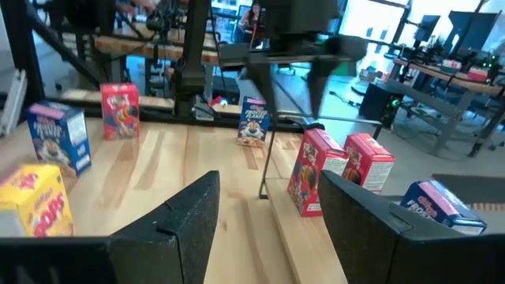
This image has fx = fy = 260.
wrist-cam TCP alignment to the yellow box near (35, 216): Left by 24.4 centimeters / down by 11.7 centimeters.
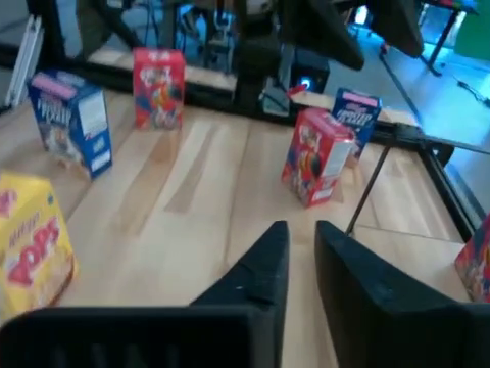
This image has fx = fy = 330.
wrist-cam TCP alignment to the yellow cereal box near (14, 262): Left by 20.6 centimeters / down by 8.6 centimeters.
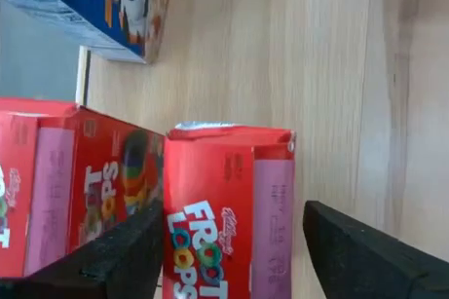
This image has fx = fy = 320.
wrist-cam TCP alignment to the red cereal box near (229, 165): Left by 0.4 centimeters / up by 2.4 centimeters.
